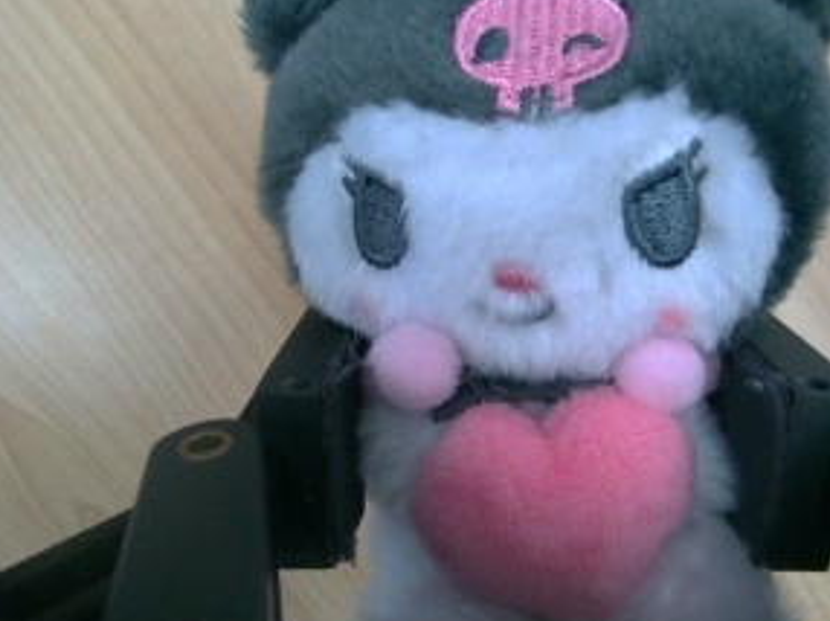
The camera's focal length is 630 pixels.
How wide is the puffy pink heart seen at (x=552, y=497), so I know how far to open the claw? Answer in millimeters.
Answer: 28 millimeters
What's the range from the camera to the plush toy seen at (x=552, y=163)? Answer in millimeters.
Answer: 71 millimeters
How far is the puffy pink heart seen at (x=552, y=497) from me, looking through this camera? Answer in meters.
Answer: 0.072 meters
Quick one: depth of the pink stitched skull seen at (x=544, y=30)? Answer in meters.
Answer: 0.069 meters
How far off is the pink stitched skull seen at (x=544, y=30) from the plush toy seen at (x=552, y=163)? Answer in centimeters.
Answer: 1.5 centimeters
